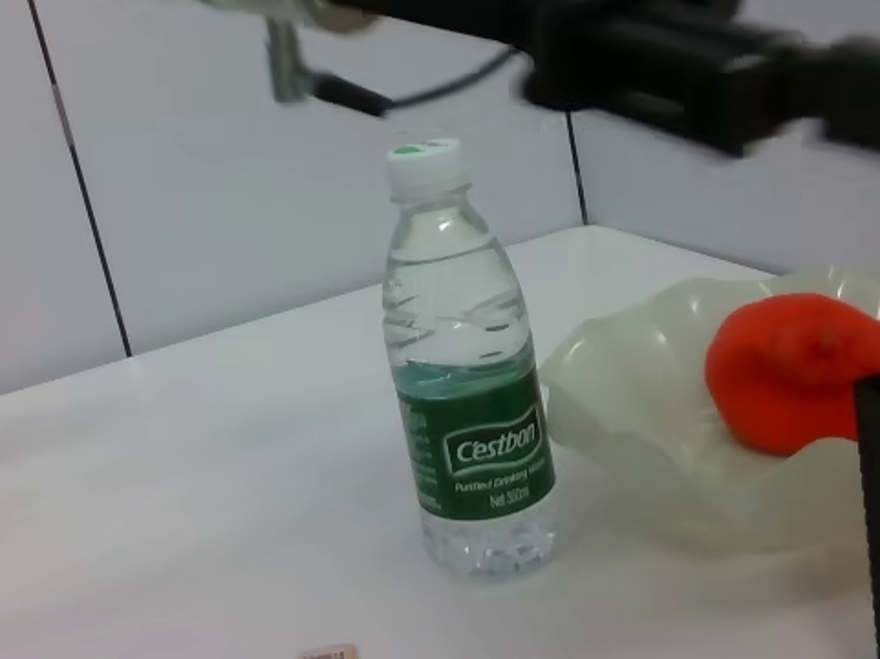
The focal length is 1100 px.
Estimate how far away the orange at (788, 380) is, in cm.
50.0
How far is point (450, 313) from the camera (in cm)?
43.7
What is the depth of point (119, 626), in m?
0.48
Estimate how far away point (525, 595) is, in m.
0.45
